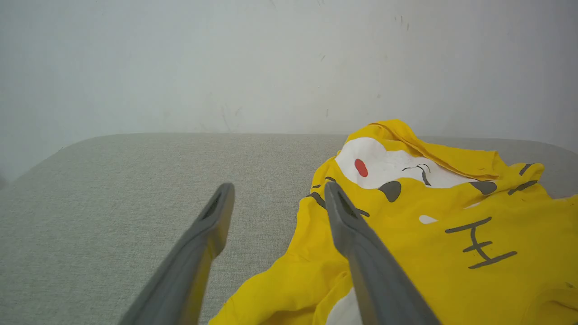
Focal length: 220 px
farther of the spot at pixel (241, 203) and the pale wall at (226, 59) = pale wall at (226, 59)
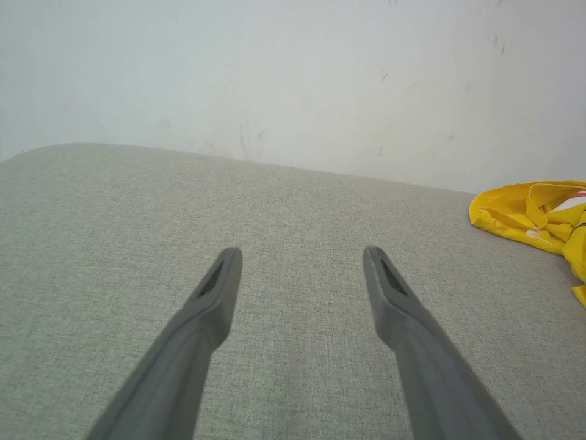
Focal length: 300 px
farther of the pale wall at (315, 79) and the spot at pixel (467, 272) = pale wall at (315, 79)
